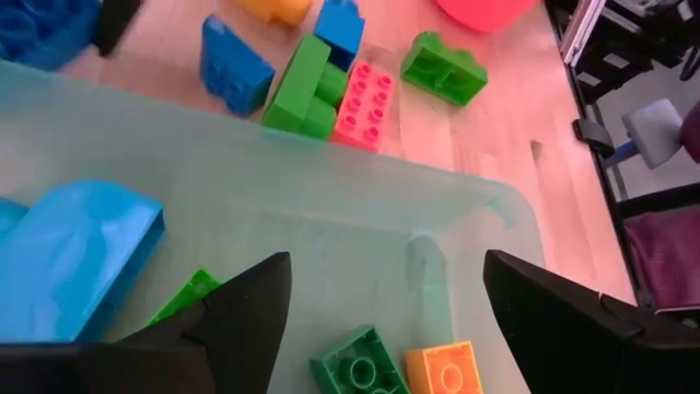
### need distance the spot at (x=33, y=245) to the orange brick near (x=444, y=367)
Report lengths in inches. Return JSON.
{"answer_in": 7}

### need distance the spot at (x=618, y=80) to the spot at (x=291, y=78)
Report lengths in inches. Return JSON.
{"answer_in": 24}

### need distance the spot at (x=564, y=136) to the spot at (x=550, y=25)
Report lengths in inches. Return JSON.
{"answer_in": 7}

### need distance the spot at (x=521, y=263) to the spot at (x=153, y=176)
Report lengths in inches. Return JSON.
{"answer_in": 7}

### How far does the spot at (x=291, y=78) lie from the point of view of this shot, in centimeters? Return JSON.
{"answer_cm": 20}

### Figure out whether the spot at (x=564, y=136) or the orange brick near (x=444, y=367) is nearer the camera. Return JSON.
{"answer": "orange brick near (x=444, y=367)"}

